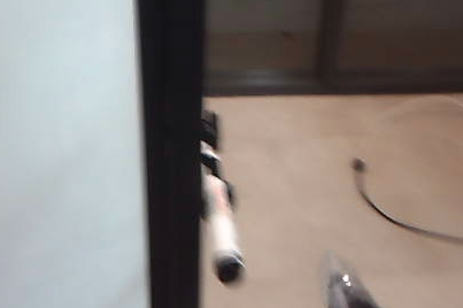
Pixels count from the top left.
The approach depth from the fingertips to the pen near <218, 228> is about 15.6 cm.
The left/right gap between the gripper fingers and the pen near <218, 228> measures 2.9 cm to the right.
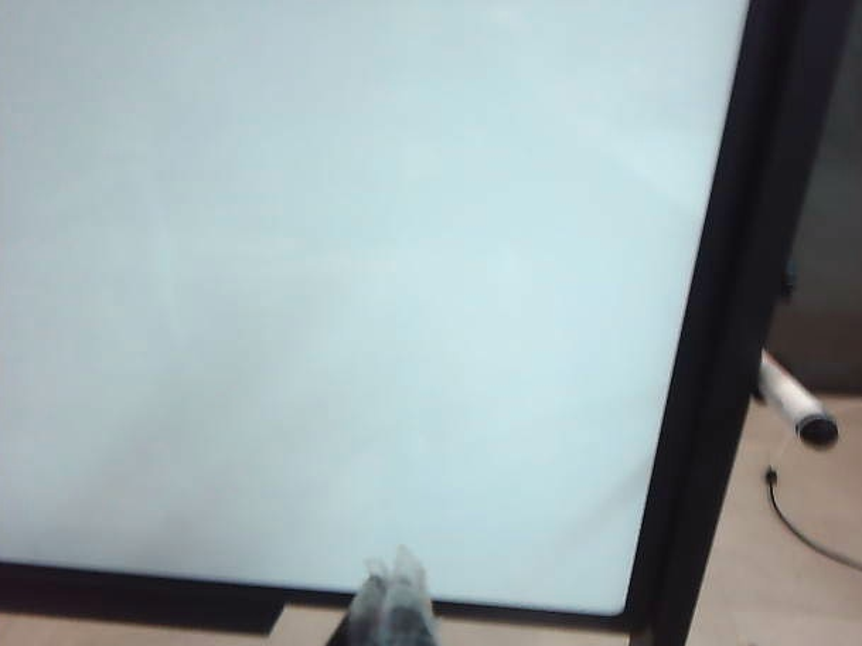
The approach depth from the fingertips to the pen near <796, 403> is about 17.4 cm.
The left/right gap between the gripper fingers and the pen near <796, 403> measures 16.1 cm to the right.
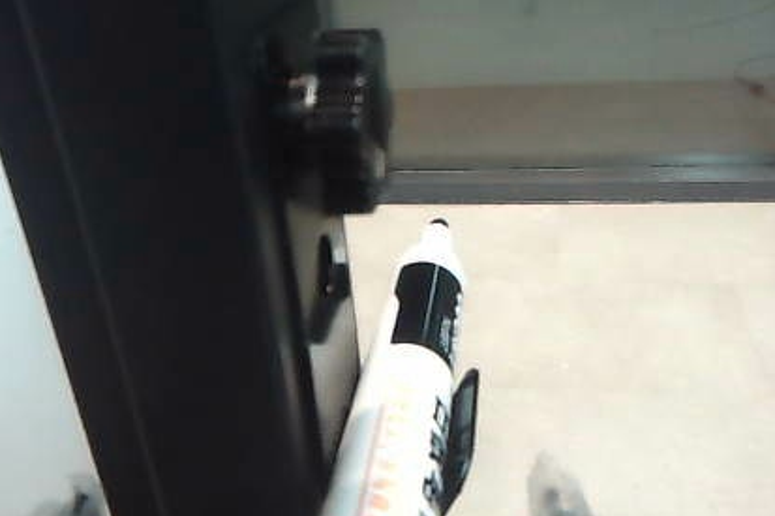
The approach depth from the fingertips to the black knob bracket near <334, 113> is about 2.3 cm.
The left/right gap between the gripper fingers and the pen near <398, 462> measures 0.9 cm to the right.
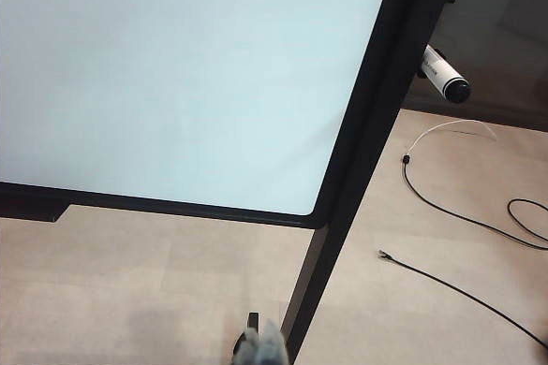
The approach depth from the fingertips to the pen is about 20.9 cm.
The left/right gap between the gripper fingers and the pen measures 9.7 cm to the right.
